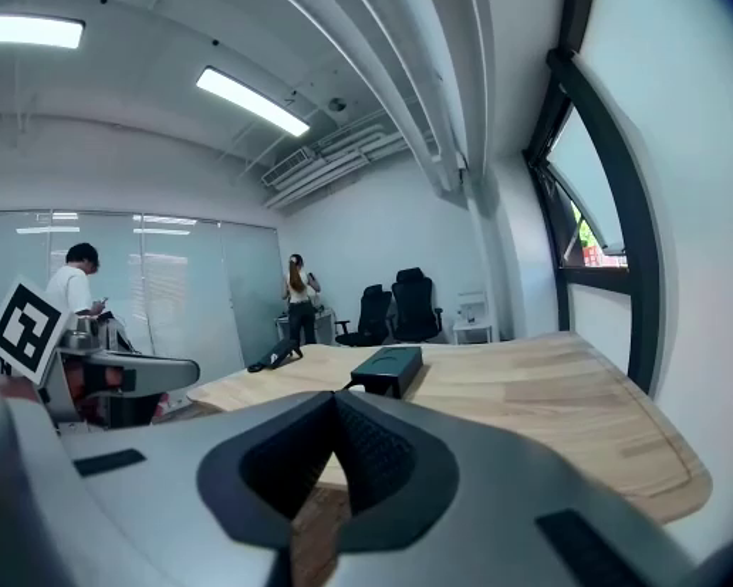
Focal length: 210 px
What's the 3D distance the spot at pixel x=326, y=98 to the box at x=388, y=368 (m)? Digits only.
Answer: 2.853
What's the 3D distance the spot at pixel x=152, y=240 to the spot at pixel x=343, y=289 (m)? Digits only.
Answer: 2.729
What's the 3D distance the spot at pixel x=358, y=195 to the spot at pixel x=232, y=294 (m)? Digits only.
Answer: 2.406
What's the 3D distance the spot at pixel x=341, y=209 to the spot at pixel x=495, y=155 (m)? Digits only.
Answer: 2.331
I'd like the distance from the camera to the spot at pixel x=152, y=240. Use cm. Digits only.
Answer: 180.9
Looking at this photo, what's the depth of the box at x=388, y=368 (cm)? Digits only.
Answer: 60.7
